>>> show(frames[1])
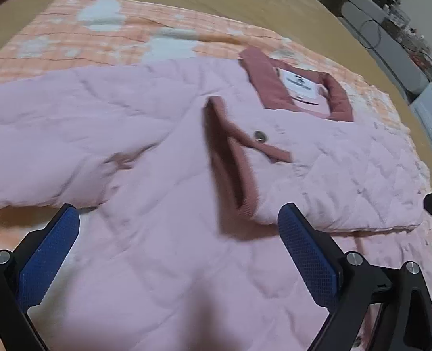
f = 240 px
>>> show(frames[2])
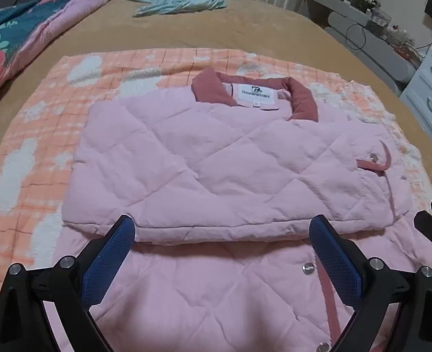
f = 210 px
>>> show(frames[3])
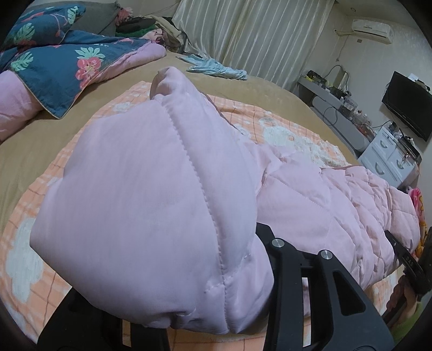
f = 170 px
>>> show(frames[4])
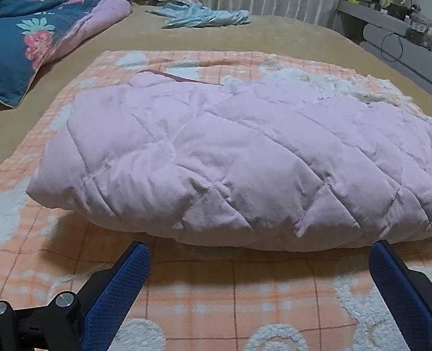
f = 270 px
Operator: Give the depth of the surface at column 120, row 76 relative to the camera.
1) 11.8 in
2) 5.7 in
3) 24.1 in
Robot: 3
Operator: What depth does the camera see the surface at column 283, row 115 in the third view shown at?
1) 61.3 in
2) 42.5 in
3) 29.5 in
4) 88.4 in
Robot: 3
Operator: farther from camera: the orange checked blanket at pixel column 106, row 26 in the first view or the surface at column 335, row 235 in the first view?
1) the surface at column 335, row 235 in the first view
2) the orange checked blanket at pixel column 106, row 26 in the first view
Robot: 2
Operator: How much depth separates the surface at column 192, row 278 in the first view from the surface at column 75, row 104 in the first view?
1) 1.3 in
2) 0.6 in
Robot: 1
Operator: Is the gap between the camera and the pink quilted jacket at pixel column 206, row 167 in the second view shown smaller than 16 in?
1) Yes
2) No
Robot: 1
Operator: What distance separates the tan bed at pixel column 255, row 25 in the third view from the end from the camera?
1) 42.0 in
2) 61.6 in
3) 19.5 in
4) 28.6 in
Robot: 4
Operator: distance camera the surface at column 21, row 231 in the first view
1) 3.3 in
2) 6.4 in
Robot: 2
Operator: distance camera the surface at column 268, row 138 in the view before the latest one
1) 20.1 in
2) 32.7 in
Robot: 1
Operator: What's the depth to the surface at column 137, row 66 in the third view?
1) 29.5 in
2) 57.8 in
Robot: 1
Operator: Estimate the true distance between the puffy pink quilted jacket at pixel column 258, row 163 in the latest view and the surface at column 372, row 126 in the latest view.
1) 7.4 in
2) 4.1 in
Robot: 1
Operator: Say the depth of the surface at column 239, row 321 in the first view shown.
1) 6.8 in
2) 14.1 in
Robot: 1
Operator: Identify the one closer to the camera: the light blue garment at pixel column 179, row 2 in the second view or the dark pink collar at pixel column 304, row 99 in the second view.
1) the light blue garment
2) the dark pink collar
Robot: 2
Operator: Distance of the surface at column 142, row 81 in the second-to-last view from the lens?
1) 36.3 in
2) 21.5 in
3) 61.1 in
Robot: 2
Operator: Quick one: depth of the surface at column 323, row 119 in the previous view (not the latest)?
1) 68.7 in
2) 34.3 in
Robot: 1
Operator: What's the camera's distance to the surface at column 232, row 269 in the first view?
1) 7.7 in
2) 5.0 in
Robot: 1
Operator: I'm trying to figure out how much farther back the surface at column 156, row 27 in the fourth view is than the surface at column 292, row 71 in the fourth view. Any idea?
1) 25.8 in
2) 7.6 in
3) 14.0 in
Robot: 3
